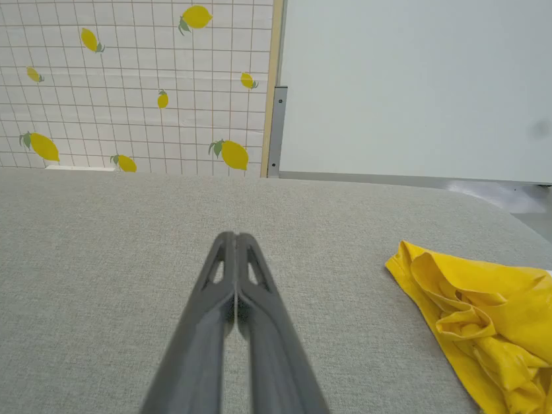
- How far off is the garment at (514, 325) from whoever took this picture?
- 23.9 cm.
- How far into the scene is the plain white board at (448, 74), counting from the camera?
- 106.9 cm.
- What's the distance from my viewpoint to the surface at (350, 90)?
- 106.0 cm.
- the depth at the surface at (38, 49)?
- 77.2 cm.
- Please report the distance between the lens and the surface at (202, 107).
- 89.6 cm.
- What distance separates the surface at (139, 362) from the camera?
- 20.1 cm.
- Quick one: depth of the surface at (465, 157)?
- 122.3 cm.
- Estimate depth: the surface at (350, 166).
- 119.8 cm.
